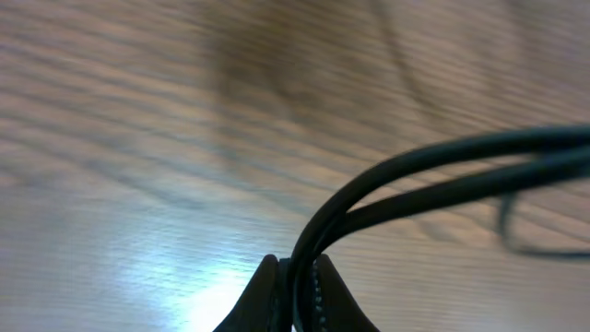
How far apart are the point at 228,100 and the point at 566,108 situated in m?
0.25

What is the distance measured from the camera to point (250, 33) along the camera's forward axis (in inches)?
6.72

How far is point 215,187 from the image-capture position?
0.18m

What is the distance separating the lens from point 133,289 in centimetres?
17.5

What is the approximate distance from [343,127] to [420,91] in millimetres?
59

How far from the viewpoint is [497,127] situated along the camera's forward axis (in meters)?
0.21

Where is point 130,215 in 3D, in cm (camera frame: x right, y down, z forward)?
(-9.5, 2.8, 17.0)

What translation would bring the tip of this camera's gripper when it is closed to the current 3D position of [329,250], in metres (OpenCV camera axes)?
(0.022, 0.021, 0.102)

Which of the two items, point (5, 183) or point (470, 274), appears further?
point (470, 274)

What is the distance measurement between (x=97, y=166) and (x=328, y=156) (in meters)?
0.13

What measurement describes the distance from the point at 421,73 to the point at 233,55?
0.12 m

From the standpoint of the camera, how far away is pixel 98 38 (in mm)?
155

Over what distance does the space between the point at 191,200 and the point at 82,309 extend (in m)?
0.09

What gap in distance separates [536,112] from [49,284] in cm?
33.6

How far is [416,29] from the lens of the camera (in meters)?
0.19

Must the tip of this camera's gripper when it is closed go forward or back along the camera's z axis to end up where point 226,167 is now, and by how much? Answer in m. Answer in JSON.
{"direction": "forward", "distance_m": 0.082}

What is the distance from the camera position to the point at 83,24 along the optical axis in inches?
6.04

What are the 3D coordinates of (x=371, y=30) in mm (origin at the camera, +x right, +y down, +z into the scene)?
(46, -84, 185)

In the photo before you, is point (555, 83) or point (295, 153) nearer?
point (295, 153)

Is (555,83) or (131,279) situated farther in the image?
(555,83)

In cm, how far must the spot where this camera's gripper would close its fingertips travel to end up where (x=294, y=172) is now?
9.6

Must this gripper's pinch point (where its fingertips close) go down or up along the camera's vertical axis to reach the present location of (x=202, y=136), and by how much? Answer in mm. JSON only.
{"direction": "up", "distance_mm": 51}

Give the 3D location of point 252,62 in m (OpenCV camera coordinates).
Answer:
(-0.026, -0.060, 0.173)

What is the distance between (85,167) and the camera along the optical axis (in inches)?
6.37

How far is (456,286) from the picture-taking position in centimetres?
22.3
